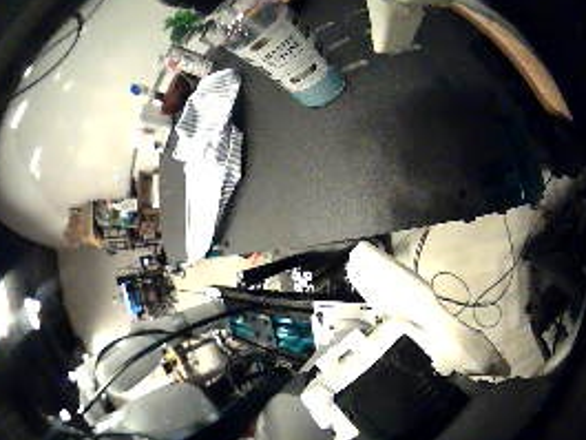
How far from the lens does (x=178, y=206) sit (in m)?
0.521

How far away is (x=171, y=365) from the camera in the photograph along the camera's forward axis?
1.532 meters

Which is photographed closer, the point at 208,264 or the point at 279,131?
the point at 279,131

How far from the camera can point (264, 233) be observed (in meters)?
0.262

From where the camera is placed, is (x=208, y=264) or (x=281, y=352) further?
(x=208, y=264)

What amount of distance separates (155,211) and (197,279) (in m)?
1.644

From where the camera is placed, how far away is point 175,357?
1560mm

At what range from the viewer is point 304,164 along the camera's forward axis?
0.715 feet

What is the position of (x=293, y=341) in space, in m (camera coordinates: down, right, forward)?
(0.285, 0.002, 0.335)

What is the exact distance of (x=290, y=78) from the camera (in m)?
0.146

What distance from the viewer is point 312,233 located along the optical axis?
0.210 meters

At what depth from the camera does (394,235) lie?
834 mm

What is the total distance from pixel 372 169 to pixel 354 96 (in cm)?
10.0

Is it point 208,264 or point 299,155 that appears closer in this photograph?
point 299,155

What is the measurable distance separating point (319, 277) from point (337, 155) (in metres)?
0.323

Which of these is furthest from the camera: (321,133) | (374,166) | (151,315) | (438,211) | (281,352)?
(151,315)

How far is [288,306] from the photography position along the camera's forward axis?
338mm

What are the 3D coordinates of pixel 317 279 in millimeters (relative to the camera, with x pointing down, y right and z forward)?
(152, 63, 408)

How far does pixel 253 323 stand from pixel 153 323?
29.4cm

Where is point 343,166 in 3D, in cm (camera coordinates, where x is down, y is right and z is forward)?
(-6.2, 5.9, 18.6)

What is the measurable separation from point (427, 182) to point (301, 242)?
161 mm

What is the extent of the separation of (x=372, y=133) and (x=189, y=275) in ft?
11.238

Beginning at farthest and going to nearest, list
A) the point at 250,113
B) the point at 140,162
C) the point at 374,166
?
the point at 140,162
the point at 250,113
the point at 374,166
